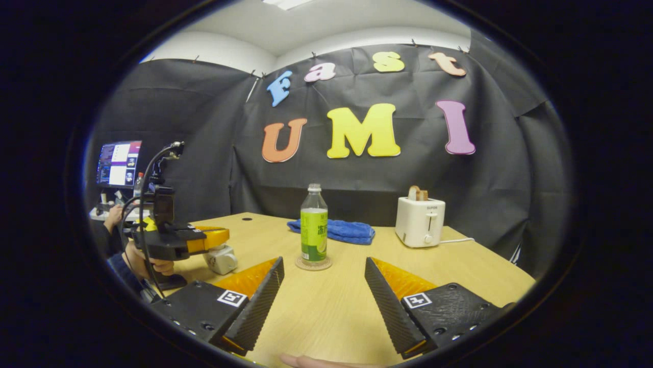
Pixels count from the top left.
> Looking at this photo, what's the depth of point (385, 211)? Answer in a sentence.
I'd say 68.7 centimeters.
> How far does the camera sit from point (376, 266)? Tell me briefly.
Roughly 12.4 centimeters from the viewpoint.
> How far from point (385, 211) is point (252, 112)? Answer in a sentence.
That's roughly 129.6 centimeters.
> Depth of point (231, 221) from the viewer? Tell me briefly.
Looks like 71.9 centimeters.
